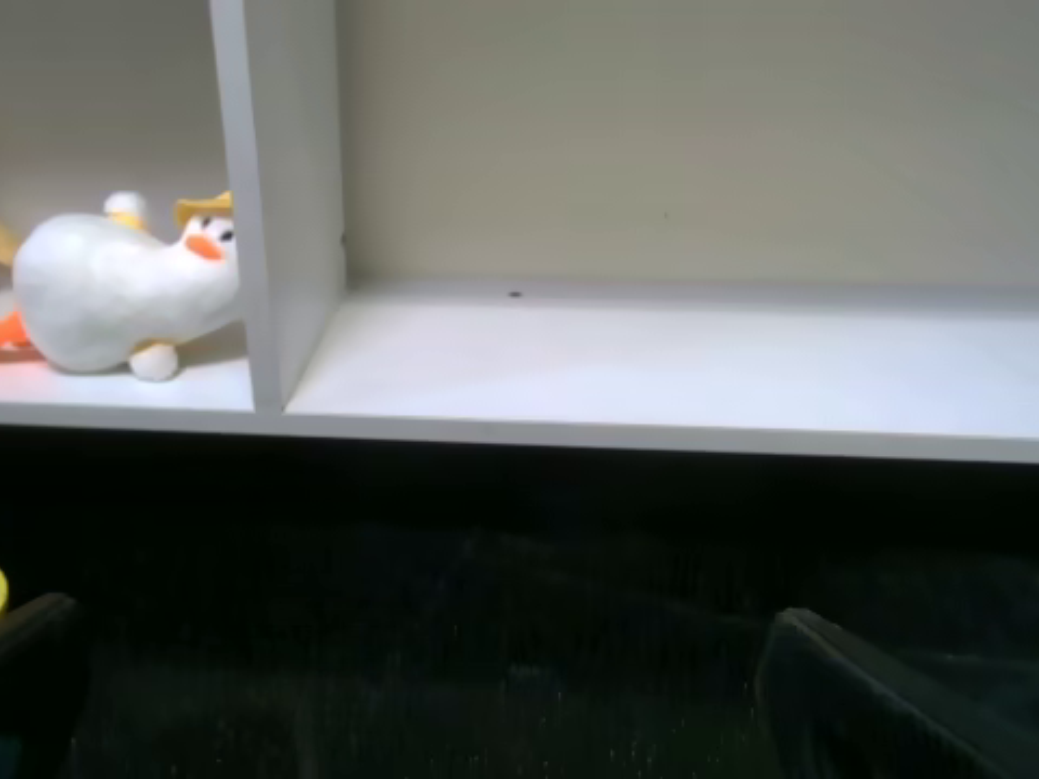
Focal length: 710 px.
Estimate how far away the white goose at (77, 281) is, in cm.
33.4
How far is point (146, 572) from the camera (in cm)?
36.1
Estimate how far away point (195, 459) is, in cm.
45.3
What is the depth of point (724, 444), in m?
0.306
